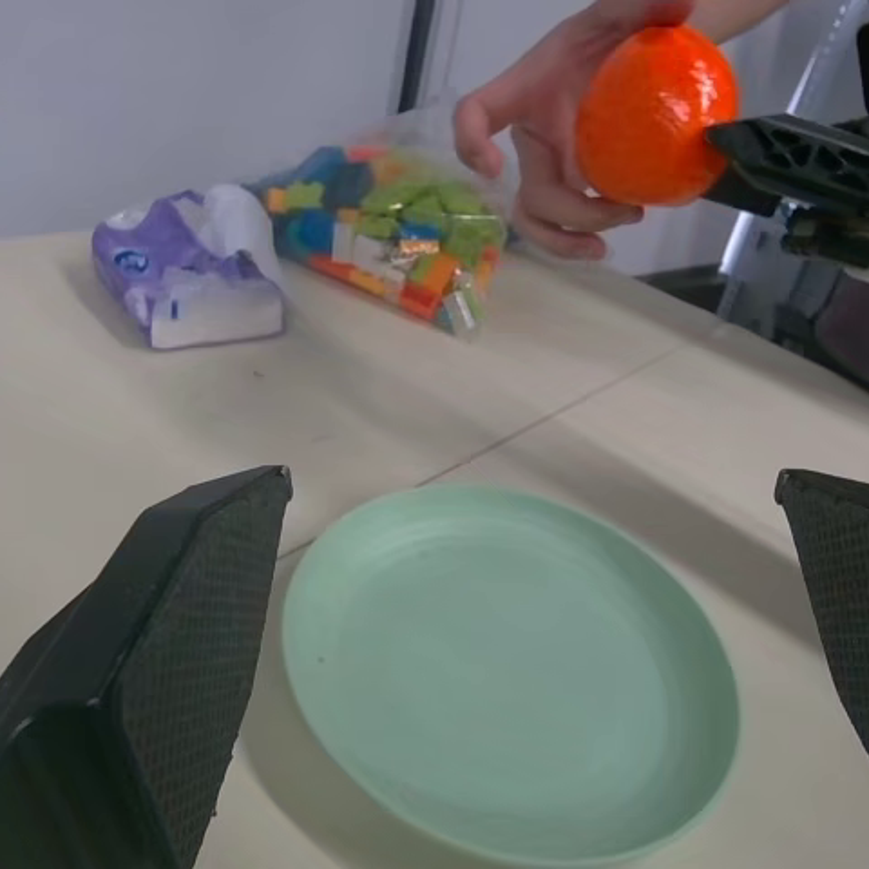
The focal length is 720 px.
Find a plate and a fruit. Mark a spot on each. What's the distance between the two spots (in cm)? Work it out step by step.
Plate: pixel (509, 674), depth ~ 30.3 cm
Fruit: pixel (661, 89), depth ~ 28.8 cm
Difference across the image ~ 24.9 cm
Depth difference = 30.3 - 28.8 = 1.5 cm
Total distance = sqrt(difference across the image**2 + depth difference**2) = sqrt(24.9**2 + 1.5**2) = 24.9 cm
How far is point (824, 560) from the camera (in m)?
0.091
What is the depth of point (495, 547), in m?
0.367
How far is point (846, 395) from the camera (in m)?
0.681
